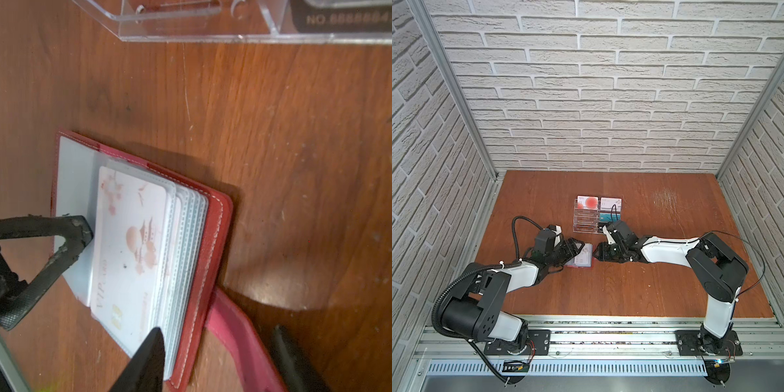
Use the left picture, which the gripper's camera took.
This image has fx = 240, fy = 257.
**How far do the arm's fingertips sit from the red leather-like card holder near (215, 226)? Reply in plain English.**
The gap between the jaw tips and the red leather-like card holder near (215, 226) is about 4.3 cm.

